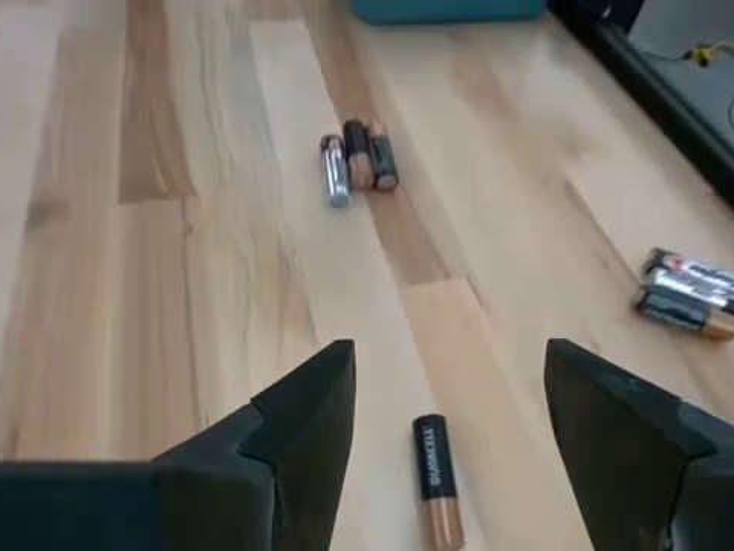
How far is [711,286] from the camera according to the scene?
0.24 m

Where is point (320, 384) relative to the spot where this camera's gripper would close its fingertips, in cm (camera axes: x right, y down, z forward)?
(-2.6, -0.1, -2.6)

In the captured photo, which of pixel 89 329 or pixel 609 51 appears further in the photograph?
pixel 609 51

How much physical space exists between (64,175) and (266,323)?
0.496ft

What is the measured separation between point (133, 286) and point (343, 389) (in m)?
0.18

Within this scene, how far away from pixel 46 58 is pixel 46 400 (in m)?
0.26

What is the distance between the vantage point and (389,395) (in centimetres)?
21.4

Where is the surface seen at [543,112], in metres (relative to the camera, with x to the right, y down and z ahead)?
(0.127, -0.116, 0.344)

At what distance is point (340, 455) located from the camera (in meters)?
0.09

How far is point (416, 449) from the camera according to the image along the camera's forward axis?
196 mm

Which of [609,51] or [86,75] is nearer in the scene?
[86,75]

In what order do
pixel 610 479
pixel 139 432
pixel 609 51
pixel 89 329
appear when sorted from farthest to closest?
pixel 609 51 > pixel 89 329 > pixel 139 432 > pixel 610 479

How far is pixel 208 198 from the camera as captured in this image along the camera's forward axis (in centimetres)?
27.8

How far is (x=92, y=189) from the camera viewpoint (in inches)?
10.94

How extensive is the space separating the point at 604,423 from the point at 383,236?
0.20 meters

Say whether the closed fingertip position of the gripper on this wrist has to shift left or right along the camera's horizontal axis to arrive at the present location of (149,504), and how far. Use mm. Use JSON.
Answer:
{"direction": "left", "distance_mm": 34}

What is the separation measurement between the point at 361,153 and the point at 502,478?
187 millimetres

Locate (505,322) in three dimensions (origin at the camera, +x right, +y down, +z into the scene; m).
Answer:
(0.069, 0.023, 0.239)

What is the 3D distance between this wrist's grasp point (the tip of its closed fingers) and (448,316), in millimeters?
134

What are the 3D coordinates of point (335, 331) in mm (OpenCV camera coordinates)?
(-14, 26, 232)

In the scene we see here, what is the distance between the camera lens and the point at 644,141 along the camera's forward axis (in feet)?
1.09

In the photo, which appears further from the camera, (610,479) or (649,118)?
(649,118)

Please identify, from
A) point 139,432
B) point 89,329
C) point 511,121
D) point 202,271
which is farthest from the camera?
point 511,121

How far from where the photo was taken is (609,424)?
7.5 centimetres

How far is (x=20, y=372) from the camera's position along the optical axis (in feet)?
0.70

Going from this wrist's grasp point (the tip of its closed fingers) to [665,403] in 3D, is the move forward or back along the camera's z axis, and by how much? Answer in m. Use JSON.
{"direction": "back", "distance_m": 0.038}

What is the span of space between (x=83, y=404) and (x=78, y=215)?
0.11 metres
